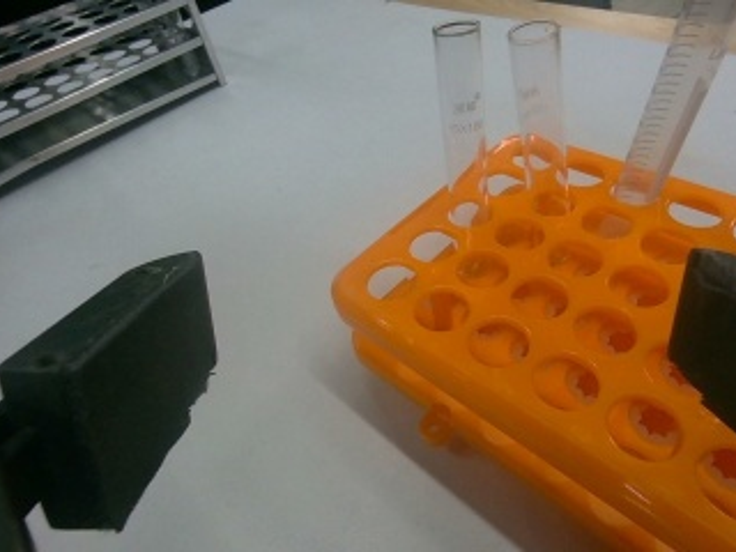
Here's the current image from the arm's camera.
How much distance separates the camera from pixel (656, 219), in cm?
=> approximately 17.2 cm
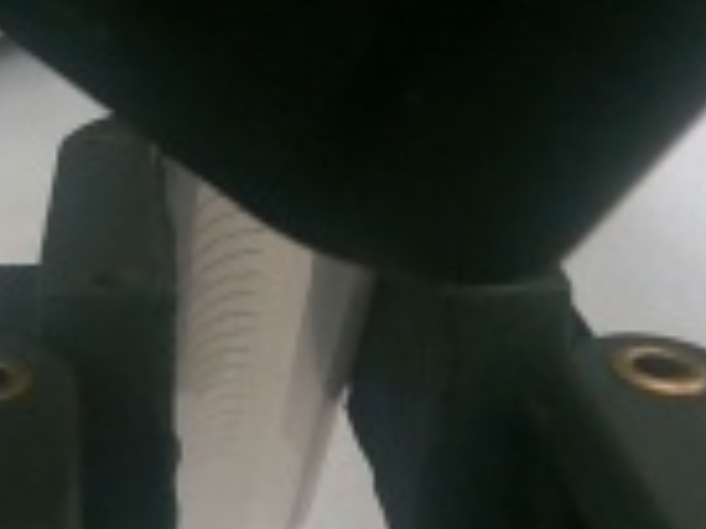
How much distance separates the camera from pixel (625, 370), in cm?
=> approximately 9.1 cm
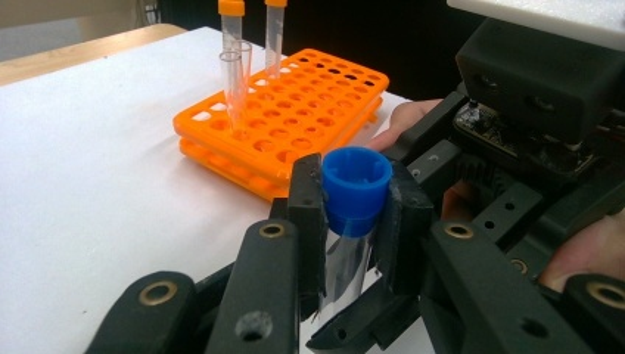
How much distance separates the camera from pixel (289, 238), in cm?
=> approximately 7.0 cm
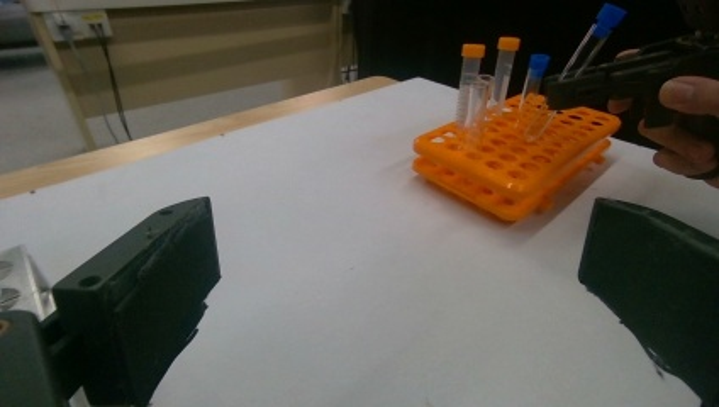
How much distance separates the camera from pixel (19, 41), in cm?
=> approximately 311.3 cm
